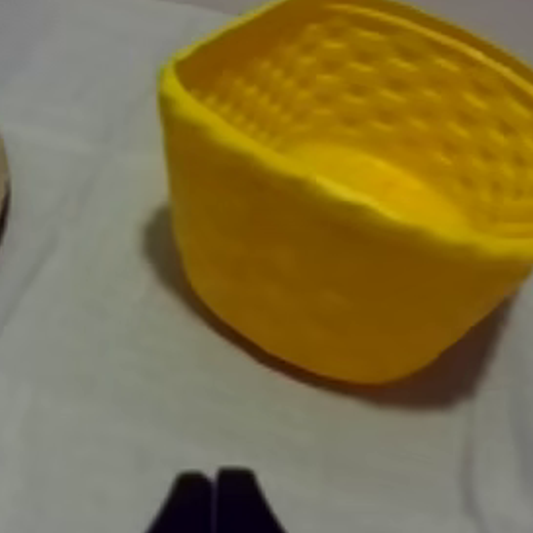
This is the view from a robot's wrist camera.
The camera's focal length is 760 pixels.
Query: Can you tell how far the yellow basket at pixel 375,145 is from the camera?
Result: Looks like 46.7 cm.
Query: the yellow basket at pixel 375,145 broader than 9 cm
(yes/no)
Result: yes
